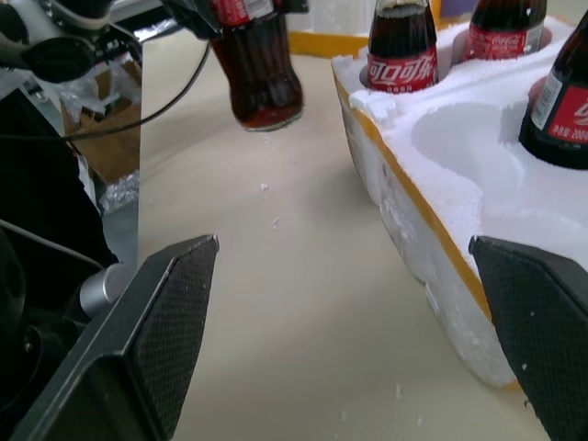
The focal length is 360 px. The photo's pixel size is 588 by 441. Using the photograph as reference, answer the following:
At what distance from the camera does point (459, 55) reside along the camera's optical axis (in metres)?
0.27

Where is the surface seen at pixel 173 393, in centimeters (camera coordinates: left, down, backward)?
(2.3, 3.4, -6.9)

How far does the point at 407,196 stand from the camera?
0.21 metres

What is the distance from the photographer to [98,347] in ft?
0.19

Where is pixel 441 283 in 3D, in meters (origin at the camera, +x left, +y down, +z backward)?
(-0.084, 0.035, -0.199)

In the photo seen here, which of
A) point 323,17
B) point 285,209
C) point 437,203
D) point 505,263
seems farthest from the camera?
point 323,17

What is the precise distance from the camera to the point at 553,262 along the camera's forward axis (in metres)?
0.07

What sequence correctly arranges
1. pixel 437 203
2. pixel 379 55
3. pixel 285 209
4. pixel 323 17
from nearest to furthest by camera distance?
pixel 437 203, pixel 379 55, pixel 285 209, pixel 323 17

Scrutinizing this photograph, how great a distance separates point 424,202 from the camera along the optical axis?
7.25 inches

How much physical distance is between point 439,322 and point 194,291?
0.20m

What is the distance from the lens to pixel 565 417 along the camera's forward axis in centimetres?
6.5

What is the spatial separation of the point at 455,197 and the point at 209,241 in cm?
13.2

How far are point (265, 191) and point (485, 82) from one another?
0.21m

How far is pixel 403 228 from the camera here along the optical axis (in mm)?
239

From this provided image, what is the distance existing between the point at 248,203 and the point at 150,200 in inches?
4.57

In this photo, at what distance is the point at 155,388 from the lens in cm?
6.3

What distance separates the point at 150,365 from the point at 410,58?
24.4 cm

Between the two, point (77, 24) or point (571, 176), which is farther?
point (77, 24)

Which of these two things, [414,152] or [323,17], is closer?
[414,152]

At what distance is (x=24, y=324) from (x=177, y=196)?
17.9cm

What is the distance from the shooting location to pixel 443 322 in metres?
0.22

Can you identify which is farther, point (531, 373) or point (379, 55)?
point (379, 55)

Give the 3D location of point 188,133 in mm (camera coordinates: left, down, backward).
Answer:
(130, -112, -463)
